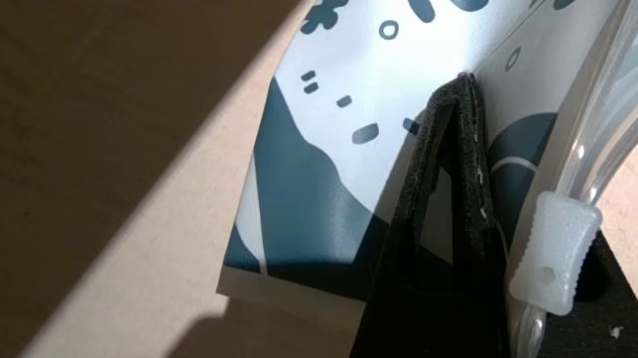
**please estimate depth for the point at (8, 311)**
Roughly 8.4 inches.

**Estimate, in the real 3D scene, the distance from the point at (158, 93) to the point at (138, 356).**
I'd say 3.4 inches.

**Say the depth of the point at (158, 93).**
The point at (158, 93) sits about 9.3 inches away.

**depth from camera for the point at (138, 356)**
It's 8.4 inches away.

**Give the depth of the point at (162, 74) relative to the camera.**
Estimated at 9.3 inches.

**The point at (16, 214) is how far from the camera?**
Estimated at 8.7 inches.

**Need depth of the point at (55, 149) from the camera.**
Around 8.9 inches.

